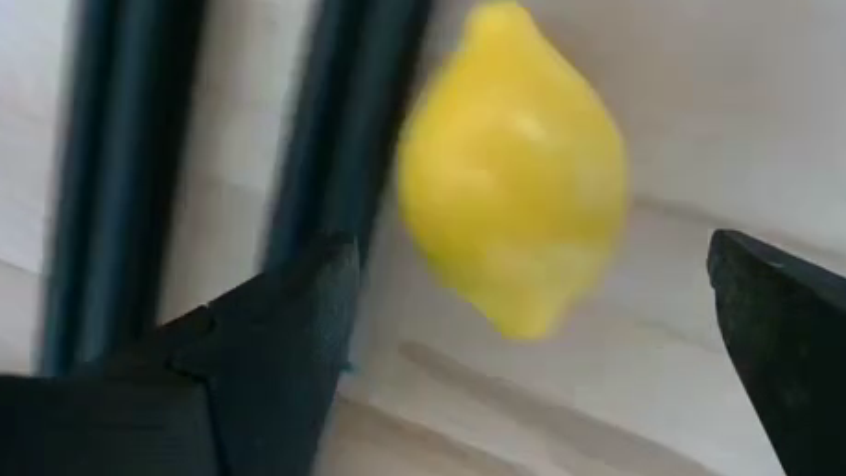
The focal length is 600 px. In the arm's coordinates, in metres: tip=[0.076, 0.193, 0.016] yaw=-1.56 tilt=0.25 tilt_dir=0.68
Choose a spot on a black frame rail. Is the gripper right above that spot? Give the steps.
Black frame rail: pixel (144, 93)
Where the gripper would land: (517, 257)
Gap right in the picture ≈ -0.089 m
Gap up in the picture ≈ 0.028 m
Picture right, in the arm's axes = (cos(yaw), sin(yaw)) = (cos(-1.56), sin(-1.56)) = (0.011, -1.000)
Picture up, in the arm's axes = (-sin(yaw), cos(yaw)) = (1.000, 0.011)
Move = gap right × picture right + gap up × picture up = -0.089 × (0.011, -1.000) + 0.028 × (1.000, 0.011) = (0.027, 0.089) m
New position = tip + move = (0.076, 0.193) + (0.027, 0.089) = (0.103, 0.282) m
Distance to move = √(0.027² + 0.089²) = 0.093 m
Lined up (within 0.02 m)? 0.093 ≥ 0.02, so no
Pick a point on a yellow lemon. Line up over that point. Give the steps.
Yellow lemon: pixel (511, 166)
Where the gripper would land: (517, 257)
Gap right in the picture ≈ -0.001 m
Gap up in the picture ≈ 0.017 m
Picture right, in the arm's axes = (cos(yaw), sin(yaw)) = (cos(-1.56), sin(-1.56)) = (0.011, -1.000)
Picture up, in the arm's axes = (-sin(yaw), cos(yaw)) = (1.000, 0.011)
Move = gap right × picture right + gap up × picture up = -0.001 × (0.011, -1.000) + 0.017 × (1.000, 0.011) = (0.017, 0.001) m
New position = tip + move = (0.076, 0.193) + (0.017, 0.001) = (0.093, 0.194) m
Distance to move = √(0.017² + 0.001²) = 0.017 m
Already lined up (within 0.02 m)? 0.017 < 0.02, so yes
